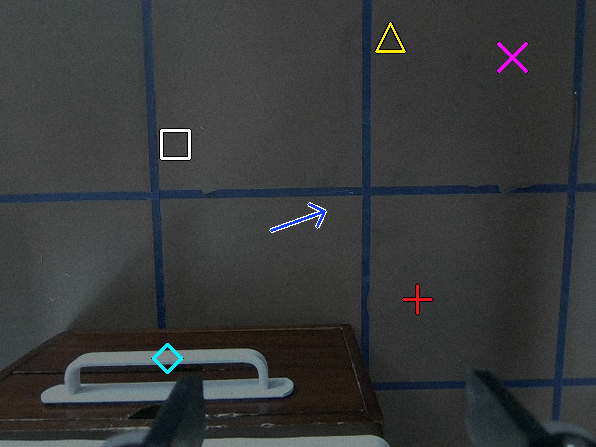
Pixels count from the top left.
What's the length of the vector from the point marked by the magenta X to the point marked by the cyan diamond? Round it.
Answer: Looks like 47 cm.
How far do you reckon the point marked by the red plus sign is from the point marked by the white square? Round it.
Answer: approx 34 cm
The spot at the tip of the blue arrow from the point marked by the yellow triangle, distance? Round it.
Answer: Just about 21 cm.
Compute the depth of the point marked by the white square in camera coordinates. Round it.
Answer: The point marked by the white square sits about 49 cm away.
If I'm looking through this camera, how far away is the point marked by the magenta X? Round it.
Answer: I'd say 48 cm.
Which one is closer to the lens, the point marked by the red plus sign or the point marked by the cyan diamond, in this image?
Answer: The point marked by the cyan diamond.
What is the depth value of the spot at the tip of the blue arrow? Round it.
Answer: It's roughly 50 cm from the lens.
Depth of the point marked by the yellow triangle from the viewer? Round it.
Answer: Around 48 cm.
